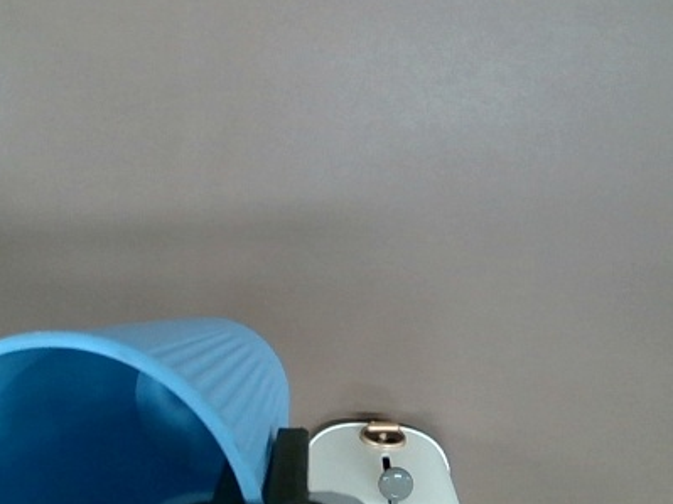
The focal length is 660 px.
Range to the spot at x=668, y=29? 548 mm.
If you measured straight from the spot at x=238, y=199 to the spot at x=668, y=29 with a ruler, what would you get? 393 mm.
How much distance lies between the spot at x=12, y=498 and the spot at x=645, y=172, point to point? 546 mm.
